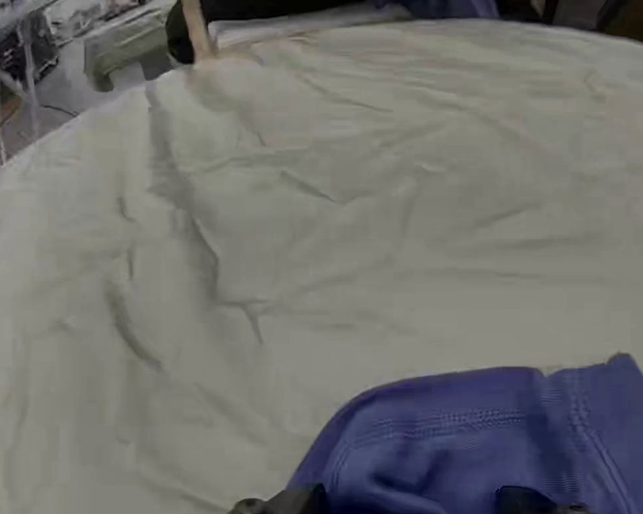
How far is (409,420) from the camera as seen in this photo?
12.2cm

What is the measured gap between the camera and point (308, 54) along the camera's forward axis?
12.98 inches

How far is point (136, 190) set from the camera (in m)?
0.217

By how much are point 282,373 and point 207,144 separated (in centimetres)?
17.0

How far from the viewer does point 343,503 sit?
11.4 cm

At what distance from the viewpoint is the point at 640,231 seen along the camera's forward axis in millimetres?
136

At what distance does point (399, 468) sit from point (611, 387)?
0.293 ft

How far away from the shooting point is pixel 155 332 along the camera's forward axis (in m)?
0.142

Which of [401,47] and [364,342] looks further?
[401,47]

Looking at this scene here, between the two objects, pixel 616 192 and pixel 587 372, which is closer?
pixel 587 372

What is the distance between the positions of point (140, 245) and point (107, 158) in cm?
13.4

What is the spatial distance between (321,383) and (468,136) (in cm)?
16.1

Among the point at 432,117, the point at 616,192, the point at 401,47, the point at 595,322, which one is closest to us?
the point at 595,322

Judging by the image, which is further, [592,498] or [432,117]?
[432,117]

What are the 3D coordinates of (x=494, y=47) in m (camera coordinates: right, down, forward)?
(0.153, -0.214, 0.311)

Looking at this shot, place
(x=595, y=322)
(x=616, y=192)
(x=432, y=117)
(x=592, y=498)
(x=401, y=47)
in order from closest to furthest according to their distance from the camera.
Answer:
(x=592, y=498) → (x=595, y=322) → (x=616, y=192) → (x=432, y=117) → (x=401, y=47)

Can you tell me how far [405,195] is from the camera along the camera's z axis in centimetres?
16.9

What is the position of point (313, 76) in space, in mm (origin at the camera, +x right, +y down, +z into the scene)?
(-12, -144, 286)

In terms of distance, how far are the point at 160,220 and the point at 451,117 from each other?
17.6cm

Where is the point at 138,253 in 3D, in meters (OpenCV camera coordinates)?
(-0.091, -0.005, 0.177)

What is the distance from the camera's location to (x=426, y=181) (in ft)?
0.572

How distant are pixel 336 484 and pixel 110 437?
85 mm

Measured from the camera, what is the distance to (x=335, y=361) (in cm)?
12.0
